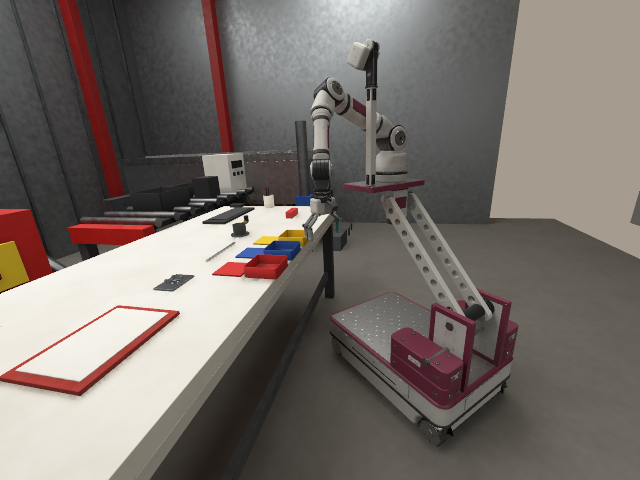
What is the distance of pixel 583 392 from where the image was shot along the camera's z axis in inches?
56.16

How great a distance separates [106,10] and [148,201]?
12.567 feet

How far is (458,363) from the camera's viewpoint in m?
1.104

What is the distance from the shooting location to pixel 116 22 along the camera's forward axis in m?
4.260

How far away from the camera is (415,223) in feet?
14.656

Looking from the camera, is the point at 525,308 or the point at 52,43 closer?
the point at 525,308

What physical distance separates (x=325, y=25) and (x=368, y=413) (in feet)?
14.727

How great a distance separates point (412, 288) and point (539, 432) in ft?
4.371

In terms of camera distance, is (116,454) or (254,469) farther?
(254,469)

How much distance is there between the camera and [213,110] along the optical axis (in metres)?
4.618

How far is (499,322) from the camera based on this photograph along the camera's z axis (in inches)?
48.88

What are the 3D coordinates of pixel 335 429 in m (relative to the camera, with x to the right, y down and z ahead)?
(0.069, 0.842, 1.298)

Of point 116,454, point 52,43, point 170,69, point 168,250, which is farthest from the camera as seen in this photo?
point 170,69

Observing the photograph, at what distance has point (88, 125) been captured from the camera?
12.928 feet

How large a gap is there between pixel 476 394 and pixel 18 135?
477.1cm

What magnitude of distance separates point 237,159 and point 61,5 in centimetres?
294.8

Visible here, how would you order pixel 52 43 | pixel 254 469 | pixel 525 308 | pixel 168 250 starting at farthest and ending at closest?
1. pixel 52 43
2. pixel 525 308
3. pixel 168 250
4. pixel 254 469

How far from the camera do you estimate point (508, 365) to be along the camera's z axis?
1.335 metres

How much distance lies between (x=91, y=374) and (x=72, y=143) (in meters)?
4.398

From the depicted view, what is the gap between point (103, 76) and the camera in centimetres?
409.0

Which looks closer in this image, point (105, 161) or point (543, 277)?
point (543, 277)

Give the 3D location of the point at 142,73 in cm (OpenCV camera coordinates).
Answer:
(-284.6, -267.0, 468.5)

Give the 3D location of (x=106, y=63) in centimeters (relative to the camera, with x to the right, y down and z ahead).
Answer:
(-304.3, -251.6, 416.4)
